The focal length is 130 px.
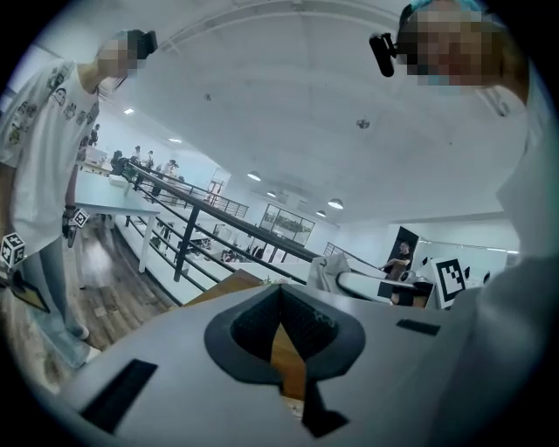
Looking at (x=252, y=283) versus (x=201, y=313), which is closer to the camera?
(x=201, y=313)

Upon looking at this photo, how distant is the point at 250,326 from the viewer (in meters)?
0.07

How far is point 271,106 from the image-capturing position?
7.924 feet

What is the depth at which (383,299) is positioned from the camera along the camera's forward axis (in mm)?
126

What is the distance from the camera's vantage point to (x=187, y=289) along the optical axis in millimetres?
1061

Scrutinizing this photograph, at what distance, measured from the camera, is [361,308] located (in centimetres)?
6.3

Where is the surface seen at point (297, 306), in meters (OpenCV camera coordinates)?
(0.013, 0.060, 0.082)

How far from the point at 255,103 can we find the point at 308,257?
332.7cm

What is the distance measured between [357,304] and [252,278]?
0.80 meters

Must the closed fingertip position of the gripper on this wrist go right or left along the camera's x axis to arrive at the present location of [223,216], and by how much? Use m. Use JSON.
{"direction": "left", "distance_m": 0.441}

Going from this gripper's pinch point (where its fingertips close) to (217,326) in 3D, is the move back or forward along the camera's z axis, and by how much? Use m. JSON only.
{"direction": "back", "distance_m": 0.060}

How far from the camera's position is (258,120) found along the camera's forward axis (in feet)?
9.47

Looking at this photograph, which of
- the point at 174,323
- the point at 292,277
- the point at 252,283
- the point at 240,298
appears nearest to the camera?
the point at 174,323

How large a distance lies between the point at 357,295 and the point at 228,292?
0.57 metres

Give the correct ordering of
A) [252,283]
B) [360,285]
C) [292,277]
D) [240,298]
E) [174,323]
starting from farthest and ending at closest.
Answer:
[292,277], [252,283], [360,285], [240,298], [174,323]

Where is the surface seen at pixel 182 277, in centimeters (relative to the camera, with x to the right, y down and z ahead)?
(-97.9, 58.1, 112.9)

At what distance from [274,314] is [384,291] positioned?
0.14 meters

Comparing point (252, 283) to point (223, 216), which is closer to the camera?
point (252, 283)

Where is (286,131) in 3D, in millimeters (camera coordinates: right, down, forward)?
(230, -2356, 3078)

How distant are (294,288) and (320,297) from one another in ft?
0.07

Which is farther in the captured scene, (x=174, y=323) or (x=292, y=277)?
(x=292, y=277)

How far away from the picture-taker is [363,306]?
0.06 meters

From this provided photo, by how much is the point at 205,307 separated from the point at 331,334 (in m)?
0.07

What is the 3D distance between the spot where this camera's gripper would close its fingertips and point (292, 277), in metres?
0.89

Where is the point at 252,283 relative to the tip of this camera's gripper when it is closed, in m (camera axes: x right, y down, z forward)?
(-0.154, 0.308, 0.605)

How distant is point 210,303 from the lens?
7.2 cm

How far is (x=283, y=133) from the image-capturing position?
124.72 inches
